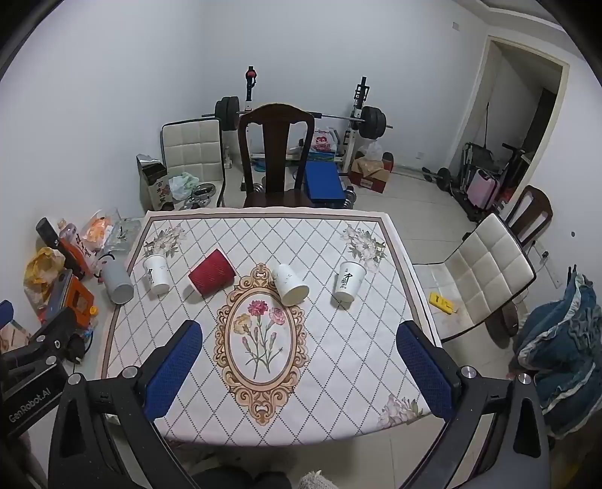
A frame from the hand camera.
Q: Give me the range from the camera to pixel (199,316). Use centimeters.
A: 51.0
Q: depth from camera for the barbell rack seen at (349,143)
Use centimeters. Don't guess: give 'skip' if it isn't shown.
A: 203.3
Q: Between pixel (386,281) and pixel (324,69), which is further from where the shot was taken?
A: pixel (324,69)
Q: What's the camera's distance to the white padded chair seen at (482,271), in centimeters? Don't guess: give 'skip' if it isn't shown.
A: 83.6
